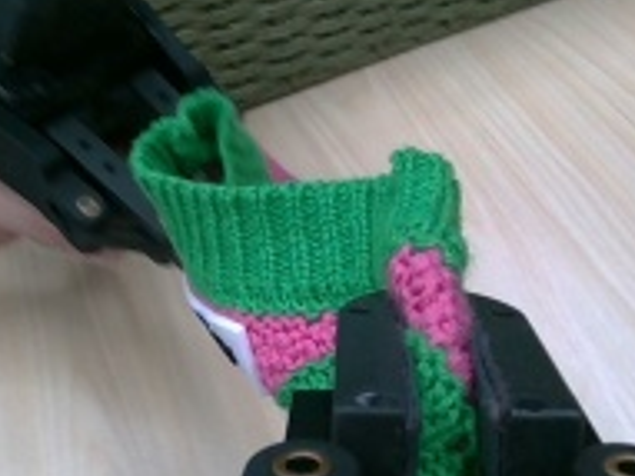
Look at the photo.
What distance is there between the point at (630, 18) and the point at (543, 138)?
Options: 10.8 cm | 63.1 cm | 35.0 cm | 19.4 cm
10.8 cm

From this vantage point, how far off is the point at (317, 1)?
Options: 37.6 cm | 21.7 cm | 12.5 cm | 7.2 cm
37.6 cm

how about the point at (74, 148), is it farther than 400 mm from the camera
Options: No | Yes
No

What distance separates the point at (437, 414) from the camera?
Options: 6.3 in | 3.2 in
3.2 in

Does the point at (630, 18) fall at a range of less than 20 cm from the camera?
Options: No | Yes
No

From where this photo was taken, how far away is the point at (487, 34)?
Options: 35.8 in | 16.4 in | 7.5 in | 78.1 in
16.4 in

